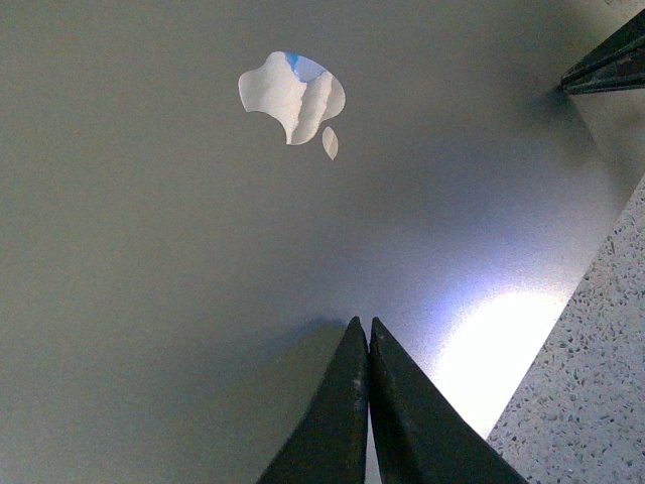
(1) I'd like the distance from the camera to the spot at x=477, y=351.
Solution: Roughly 12.1 cm.
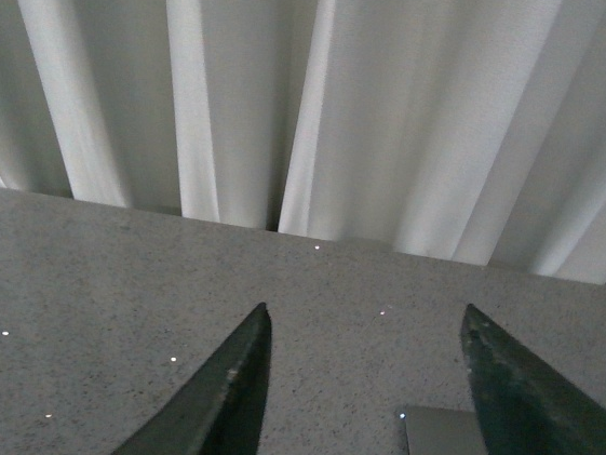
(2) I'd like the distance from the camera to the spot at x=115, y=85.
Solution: Roughly 48.8 cm.
